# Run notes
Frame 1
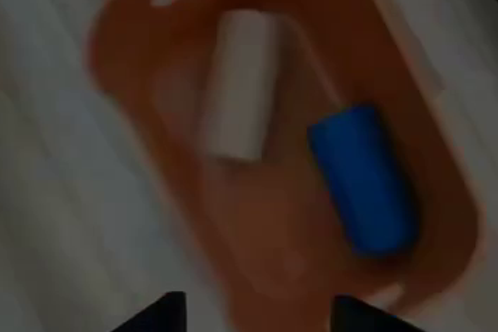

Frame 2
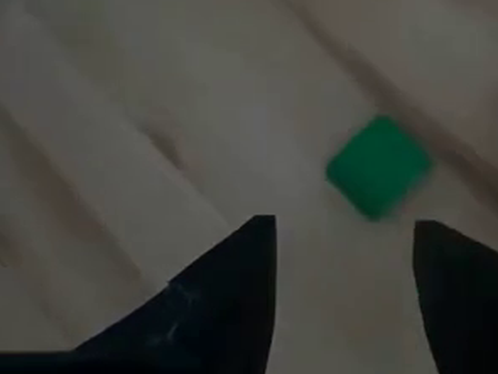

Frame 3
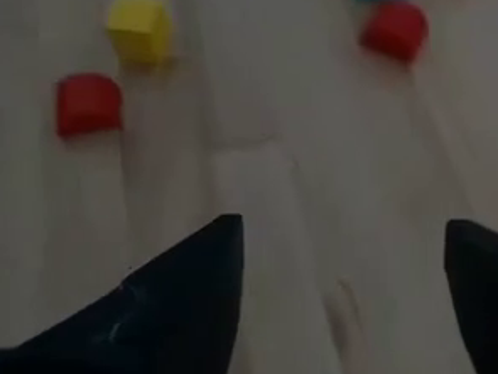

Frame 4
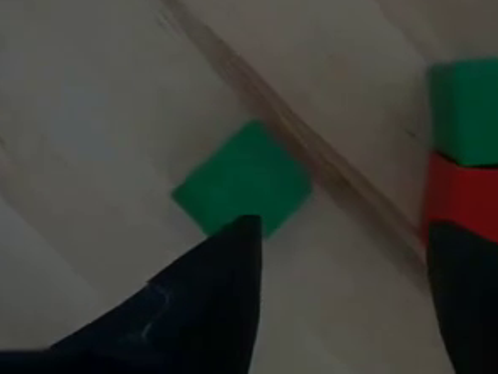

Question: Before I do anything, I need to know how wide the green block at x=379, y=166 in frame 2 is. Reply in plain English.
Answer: Around 0.037 metres across.

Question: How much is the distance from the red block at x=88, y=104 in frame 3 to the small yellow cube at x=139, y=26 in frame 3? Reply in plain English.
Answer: Just about 0.057 metres.

